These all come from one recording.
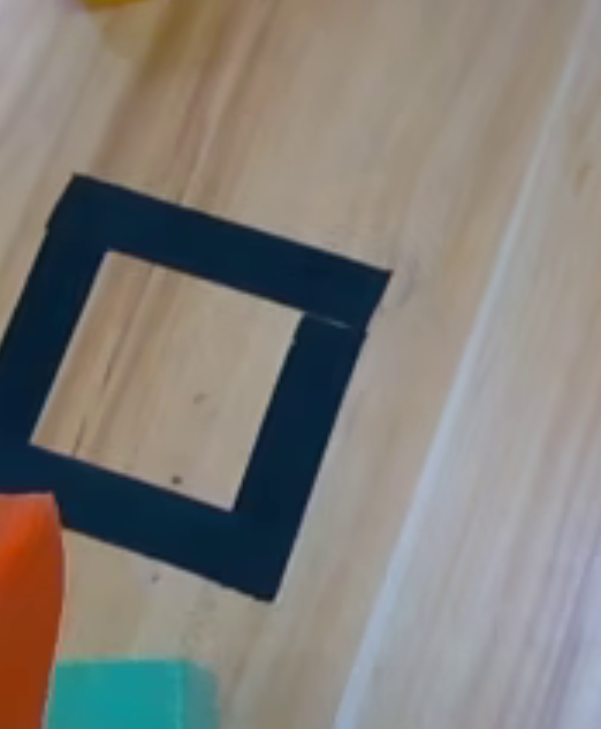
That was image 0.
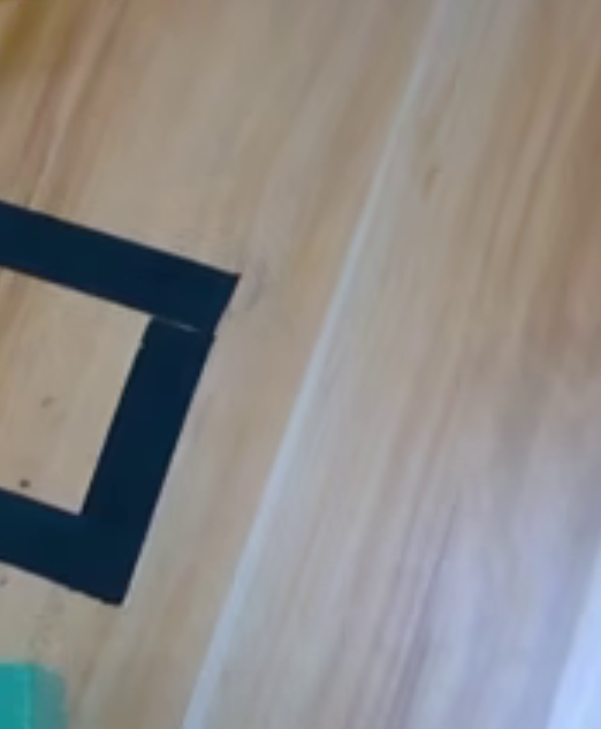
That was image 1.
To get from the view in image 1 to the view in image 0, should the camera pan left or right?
Left.
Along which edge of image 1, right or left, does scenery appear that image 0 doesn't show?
Right.
